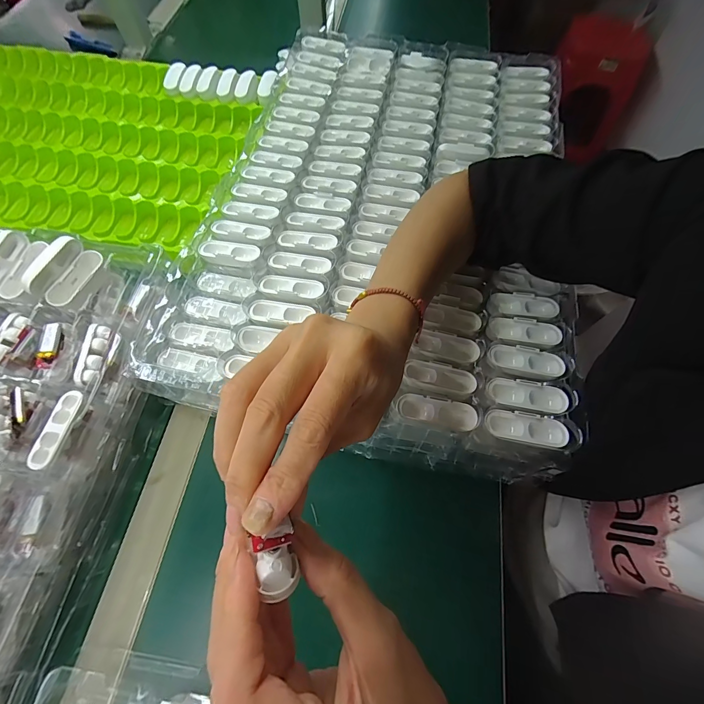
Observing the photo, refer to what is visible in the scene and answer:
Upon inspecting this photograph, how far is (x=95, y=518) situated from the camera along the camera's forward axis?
31.3cm

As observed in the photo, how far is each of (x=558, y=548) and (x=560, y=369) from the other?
0.183 metres

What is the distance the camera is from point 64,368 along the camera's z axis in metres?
0.321

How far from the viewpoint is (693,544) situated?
19.0 cm

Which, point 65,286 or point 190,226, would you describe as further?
point 190,226

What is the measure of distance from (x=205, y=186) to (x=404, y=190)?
299 mm

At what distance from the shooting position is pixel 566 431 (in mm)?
284

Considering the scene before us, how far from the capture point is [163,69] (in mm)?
586

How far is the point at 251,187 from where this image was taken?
41.2 centimetres

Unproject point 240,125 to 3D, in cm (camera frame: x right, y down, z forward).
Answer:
(-18.5, -37.6, 57.3)

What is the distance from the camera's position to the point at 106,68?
1.966 feet

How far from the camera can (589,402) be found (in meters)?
0.284

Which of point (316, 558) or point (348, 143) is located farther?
point (348, 143)

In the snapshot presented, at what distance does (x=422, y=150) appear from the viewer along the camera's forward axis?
1.445ft

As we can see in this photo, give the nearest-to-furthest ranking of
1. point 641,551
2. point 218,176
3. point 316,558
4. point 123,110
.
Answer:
point 316,558, point 641,551, point 218,176, point 123,110

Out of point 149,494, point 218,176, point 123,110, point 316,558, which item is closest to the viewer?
point 316,558

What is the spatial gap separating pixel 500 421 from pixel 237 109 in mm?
609

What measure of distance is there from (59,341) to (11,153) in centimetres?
40.6

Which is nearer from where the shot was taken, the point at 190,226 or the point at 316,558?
the point at 316,558

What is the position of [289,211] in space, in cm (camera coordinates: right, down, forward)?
(-7.1, -16.0, 39.4)

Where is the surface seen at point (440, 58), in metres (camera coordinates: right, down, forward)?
(0.130, -0.428, 0.504)

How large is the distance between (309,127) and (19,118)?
1.553 feet

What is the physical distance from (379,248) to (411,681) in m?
0.333
